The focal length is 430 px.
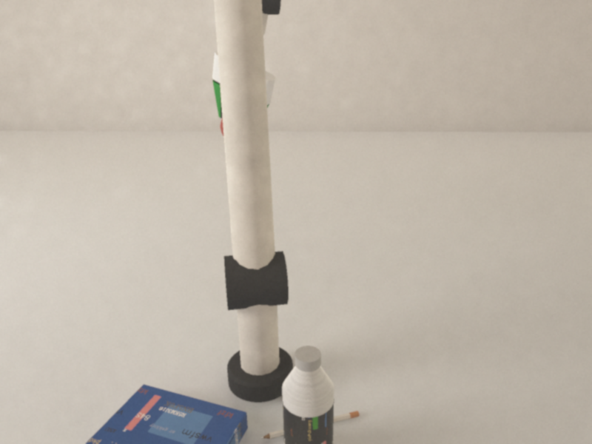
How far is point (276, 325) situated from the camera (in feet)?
2.07

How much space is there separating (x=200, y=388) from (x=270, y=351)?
0.429 ft

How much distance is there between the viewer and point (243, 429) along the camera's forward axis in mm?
575

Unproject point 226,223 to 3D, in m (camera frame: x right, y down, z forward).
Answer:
(-0.219, 0.003, 1.351)

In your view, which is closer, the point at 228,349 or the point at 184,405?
the point at 184,405

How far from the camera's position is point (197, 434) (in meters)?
0.55

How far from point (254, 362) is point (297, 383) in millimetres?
158

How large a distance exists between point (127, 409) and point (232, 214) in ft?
0.99

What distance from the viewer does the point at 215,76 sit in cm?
91.6

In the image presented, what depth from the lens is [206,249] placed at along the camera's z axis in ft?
3.82

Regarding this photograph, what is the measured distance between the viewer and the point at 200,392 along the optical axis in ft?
2.14

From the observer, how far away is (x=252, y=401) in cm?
62.7

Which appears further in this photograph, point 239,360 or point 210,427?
point 239,360

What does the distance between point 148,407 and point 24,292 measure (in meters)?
0.55

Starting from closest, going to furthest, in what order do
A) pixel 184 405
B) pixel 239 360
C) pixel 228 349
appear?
pixel 184 405
pixel 239 360
pixel 228 349

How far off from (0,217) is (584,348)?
1.65 metres

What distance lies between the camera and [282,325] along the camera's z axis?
818mm

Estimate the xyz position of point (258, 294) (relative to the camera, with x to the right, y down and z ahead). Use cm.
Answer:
(-5.0, 9.8, 58.0)

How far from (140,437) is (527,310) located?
73.0 cm

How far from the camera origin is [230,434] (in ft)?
1.78

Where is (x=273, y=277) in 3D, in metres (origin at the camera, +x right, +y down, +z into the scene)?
(-0.030, 0.074, 0.581)

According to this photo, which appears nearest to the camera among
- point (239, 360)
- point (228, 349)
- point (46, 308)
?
point (239, 360)
